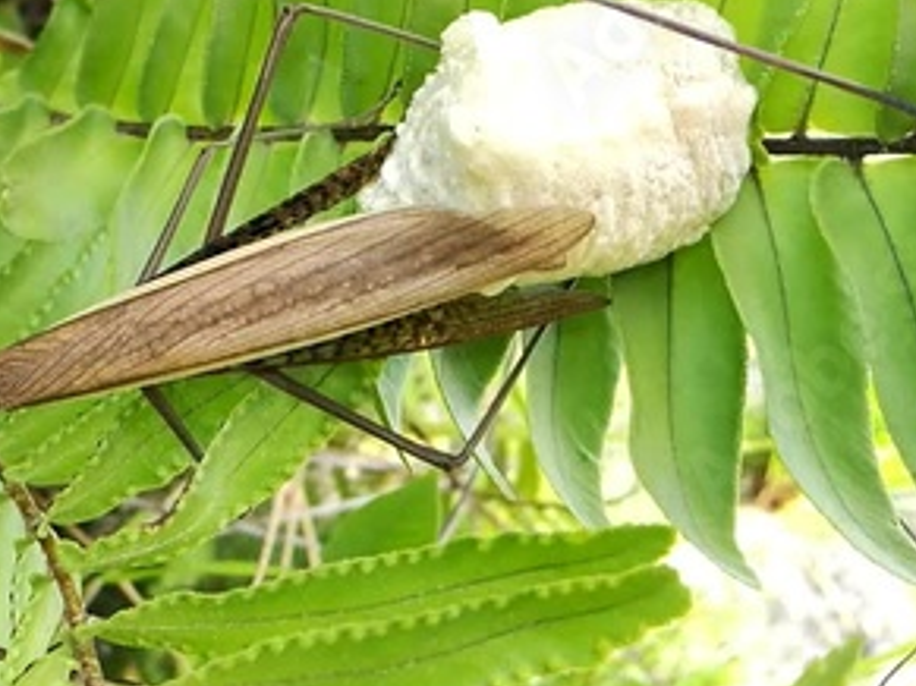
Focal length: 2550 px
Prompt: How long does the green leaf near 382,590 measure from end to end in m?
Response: It measures roughly 0.041m.

